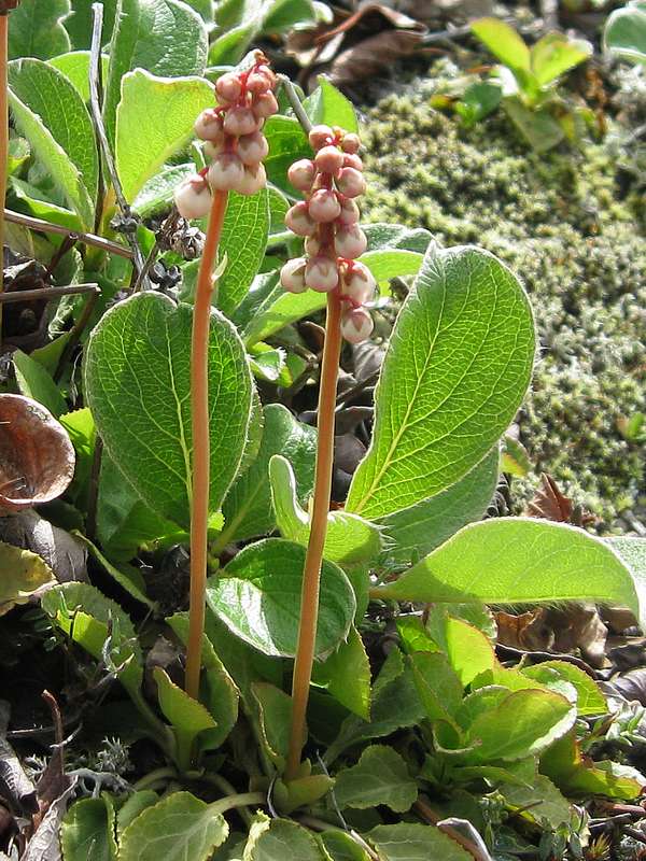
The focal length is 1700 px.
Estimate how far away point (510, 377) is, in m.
0.321
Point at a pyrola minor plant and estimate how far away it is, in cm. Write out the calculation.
Location: (197, 202)
Edge pixels: (186, 687), (256, 52)
Size in the image = √((256 - 186)² + (687 - 52)²) = 639 px
Real size ≈ 9.4 cm
Depth = focal length · real size / size in the image = 1700 · 9.4 / 639 = 25.0 cm
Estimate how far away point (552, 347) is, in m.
0.462
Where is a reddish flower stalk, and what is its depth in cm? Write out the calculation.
Location: (340, 320)
Edge pixels: (292, 777), (335, 131)
Size in the image = √((335 - 292)² + (777 - 131)²) = 647 px
Real size ≈ 9.7 cm
Depth = focal length · real size / size in the image = 1700 · 9.7 / 647 = 25.5 cm
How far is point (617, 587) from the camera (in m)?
0.303
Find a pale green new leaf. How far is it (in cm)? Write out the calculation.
Location: (445, 380)
Edge pixels: (389, 513), (496, 259)
Size in the image = √((496 - 389)² + (513 - 259)²) = 276 px
Real size ≈ 5.3 cm
Depth = focal length · real size / size in the image = 1700 · 5.3 / 276 = 32.6 cm
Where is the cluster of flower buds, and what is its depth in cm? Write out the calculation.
Location: (332, 227)
Edge pixels: (321, 126), (349, 341)
Size in the image = √((349 - 321)² + (341 - 126)²) = 217 px
Real size ≈ 3.2 cm
Depth = focal length · real size / size in the image = 1700 · 3.2 / 217 = 25.1 cm
